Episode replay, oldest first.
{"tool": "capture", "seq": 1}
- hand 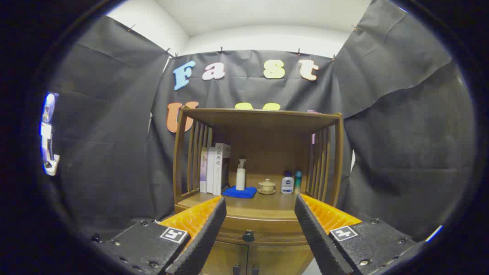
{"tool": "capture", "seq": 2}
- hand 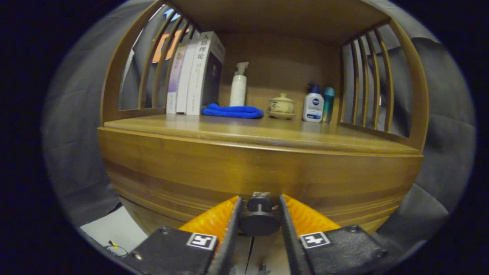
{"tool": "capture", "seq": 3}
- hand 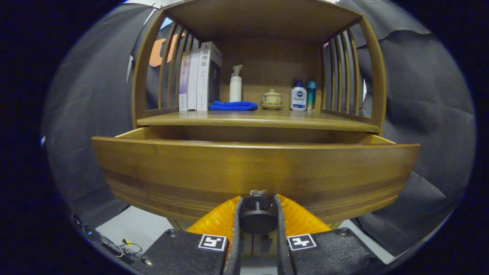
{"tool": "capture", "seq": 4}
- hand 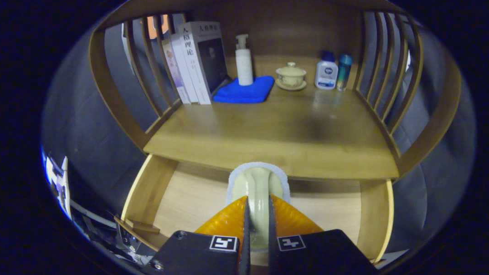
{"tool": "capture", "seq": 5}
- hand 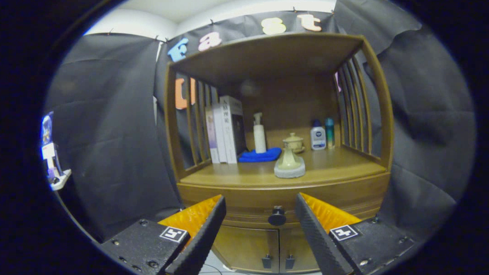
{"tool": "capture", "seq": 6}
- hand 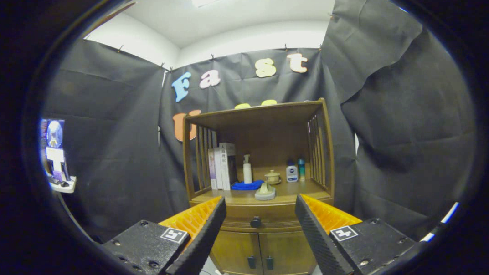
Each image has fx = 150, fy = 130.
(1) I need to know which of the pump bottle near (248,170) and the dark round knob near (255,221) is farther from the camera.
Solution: It's the pump bottle.
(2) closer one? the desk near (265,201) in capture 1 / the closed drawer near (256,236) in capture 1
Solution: The closed drawer is in front.
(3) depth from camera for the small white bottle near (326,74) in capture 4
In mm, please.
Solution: The camera is 331mm from the small white bottle near (326,74) in capture 4.
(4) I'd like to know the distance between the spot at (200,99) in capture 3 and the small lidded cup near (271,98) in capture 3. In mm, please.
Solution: About 236mm apart.
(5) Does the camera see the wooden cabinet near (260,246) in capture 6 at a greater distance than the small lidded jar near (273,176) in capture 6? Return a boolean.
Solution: false
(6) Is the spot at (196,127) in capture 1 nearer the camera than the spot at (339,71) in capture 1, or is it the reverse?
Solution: Looks like the spot at (196,127) in capture 1.
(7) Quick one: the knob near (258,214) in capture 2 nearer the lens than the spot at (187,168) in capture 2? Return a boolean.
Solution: true
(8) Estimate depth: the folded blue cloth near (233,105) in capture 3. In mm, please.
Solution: Around 443mm.
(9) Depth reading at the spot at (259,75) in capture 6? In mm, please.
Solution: 1315mm from the camera.
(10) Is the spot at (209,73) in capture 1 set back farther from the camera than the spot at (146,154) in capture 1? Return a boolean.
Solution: true
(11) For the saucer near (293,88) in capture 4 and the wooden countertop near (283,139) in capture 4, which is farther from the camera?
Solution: The saucer is further away.
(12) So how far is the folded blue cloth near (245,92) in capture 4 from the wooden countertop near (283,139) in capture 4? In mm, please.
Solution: Somewhere around 192mm.
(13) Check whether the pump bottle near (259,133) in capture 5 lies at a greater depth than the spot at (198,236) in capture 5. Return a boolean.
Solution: true
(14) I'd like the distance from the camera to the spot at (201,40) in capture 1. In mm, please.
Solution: 1721mm or so.
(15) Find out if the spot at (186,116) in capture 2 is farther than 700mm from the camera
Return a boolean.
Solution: false
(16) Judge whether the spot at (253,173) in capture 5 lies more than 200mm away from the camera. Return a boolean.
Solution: true
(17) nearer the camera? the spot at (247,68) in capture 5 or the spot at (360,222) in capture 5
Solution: It's the spot at (360,222) in capture 5.
